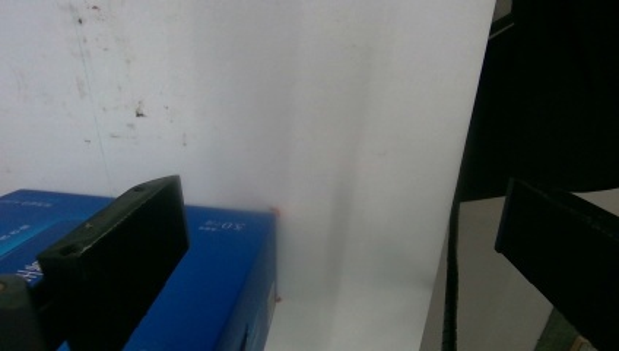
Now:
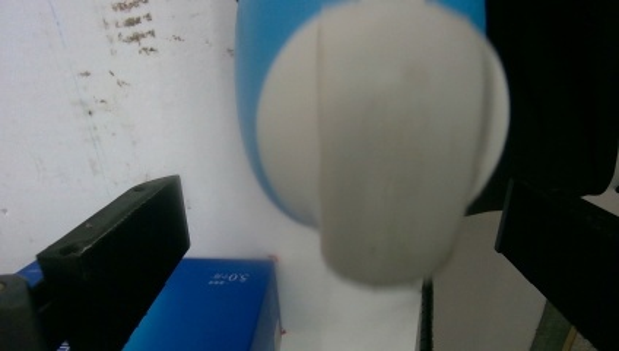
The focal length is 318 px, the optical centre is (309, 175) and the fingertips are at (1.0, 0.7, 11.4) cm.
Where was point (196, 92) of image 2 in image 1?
[203, 4]
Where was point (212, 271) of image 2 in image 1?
[205, 219]
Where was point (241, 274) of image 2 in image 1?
[237, 223]
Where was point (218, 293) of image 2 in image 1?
[208, 242]
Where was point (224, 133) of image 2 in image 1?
[231, 57]
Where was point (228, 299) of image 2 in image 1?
[219, 250]
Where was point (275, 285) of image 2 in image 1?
[274, 242]
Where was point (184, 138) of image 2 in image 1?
[185, 60]
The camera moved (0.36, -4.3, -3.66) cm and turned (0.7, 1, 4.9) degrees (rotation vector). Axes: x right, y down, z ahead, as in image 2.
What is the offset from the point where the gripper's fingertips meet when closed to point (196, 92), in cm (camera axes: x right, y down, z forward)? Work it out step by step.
Match in image 1: (203, 4)
Lens distortion: small
Without the rotation = (203, 4) rotated by (-0.7, -1, -4.9) degrees = (183, 18)
Parallax in y = 18 - 92 = -74 px
Pixels from centre = 18 - 175 = -157 px
Depth = (focal length * move down - pixels from centre * move ahead) / parallax = (318 * (-4.3) - (-157) * (-3.66)) / (-74) = (-1367.4 - 574.62) / (-74) = -1942.02 / (-74) = 26.2 cm
Right of the camera = (x - centre x) * depth / focal length = (196 - 309) * 26.2 / 318 = -9.3 cm
Down from the camera = (y - centre y) * depth / focal length = (92 - 175) * 26.2 / 318 = -6.8 cm
Offset = (right, down, depth) - fingertips = (-9.3, -6.8, 26.2) - (1.0, 0.7, 11.4) = (-10.3, -7.5, 14.8) cm
Would closing now pinch that exact spot? no
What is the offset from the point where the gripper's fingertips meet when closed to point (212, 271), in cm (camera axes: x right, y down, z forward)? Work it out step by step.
Match in image 1: (205, 219)
Lens distortion: small
Without the rotation = (205, 219) rotated by (-0.7, -1, -4.9) degrees = (203, 232)
Parallax in y = 232 - 271 = -39 px
Pixels from centre = 232 - 175 = 57 px
Depth = (focal length * move down - pixels from centre * move ahead) / parallax = (318 * (-4.3) - 57 * (-3.66)) / (-39) = (-1367.4 - (-208.62)) / (-39) = -1158.78 / (-39) = 29.7 cm
Right of the camera ~ -9.2 cm
Down from the camera ~ 8.9 cm
Offset = (right, down, depth) - fingertips = (-9.2, 8.9, 29.7) - (1.0, 0.7, 11.4) = (-10.2, 8.2, 18.3) cm
Would closing now pinch that exact spot? no
